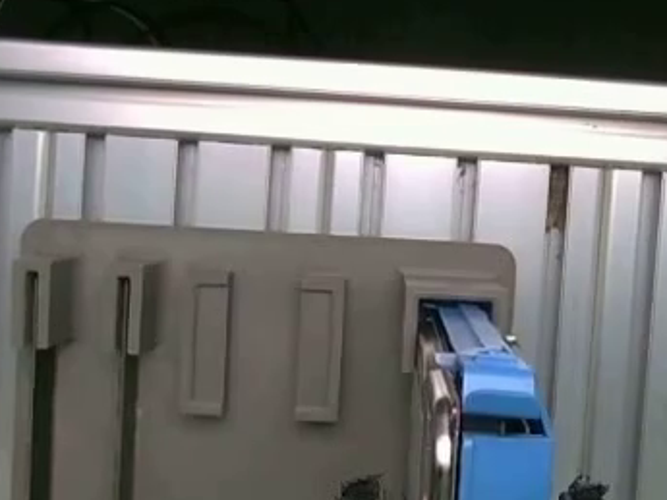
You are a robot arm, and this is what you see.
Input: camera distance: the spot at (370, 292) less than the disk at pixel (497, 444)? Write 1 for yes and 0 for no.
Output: 0
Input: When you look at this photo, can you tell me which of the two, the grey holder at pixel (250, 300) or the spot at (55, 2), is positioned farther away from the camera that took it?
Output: spot at (55, 2)
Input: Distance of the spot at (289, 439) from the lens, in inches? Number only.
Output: 13
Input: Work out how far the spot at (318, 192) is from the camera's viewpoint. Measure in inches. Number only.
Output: 13
